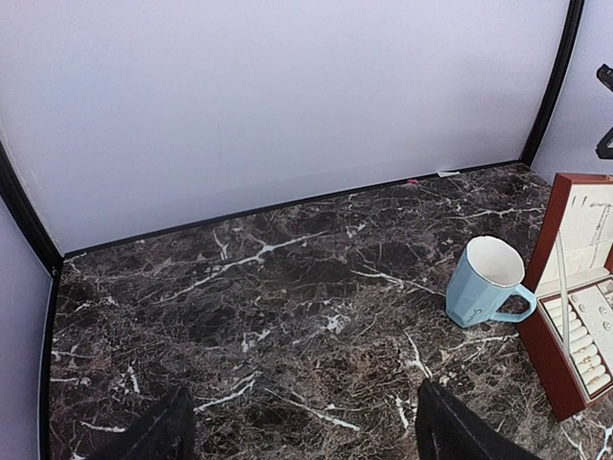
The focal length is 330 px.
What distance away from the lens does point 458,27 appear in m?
0.47

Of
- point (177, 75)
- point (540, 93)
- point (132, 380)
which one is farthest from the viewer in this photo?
point (540, 93)

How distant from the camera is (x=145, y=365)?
35.5cm

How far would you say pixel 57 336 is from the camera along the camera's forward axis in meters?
0.37

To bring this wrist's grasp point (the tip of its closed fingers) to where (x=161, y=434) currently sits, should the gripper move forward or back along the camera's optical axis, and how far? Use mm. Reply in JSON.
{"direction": "back", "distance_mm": 26}

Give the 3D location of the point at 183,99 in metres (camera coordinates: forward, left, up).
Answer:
(0.422, 0.163, 0.187)

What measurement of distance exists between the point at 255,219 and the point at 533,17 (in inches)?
29.59

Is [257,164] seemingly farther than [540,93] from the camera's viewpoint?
No

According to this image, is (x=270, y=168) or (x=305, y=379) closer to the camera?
(x=305, y=379)

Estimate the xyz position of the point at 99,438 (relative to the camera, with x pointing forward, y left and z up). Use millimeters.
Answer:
(278, 230, -239)

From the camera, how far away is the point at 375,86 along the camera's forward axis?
51.3 cm

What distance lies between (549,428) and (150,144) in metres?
0.68

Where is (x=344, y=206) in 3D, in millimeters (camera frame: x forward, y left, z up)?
(585, -82, 44)

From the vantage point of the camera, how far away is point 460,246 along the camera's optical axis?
0.52 meters

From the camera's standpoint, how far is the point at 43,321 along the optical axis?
0.42 metres

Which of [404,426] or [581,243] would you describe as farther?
[581,243]

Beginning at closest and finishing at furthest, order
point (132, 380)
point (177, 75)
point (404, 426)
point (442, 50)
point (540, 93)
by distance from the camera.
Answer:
1. point (404, 426)
2. point (132, 380)
3. point (177, 75)
4. point (442, 50)
5. point (540, 93)

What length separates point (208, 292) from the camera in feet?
1.45

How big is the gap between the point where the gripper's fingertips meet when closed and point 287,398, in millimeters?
281

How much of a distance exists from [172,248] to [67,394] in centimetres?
27.7

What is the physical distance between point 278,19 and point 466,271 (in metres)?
0.41

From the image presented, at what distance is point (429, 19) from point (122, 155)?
1.799ft

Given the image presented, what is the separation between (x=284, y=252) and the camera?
50.1cm

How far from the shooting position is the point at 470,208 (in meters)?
0.59

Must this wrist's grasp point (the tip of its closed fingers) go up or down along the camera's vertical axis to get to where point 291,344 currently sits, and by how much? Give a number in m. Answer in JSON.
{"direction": "down", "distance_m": 0.085}

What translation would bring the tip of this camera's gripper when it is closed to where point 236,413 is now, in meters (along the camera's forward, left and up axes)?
(0.230, 0.071, -0.148)

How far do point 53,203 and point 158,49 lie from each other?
30.5cm
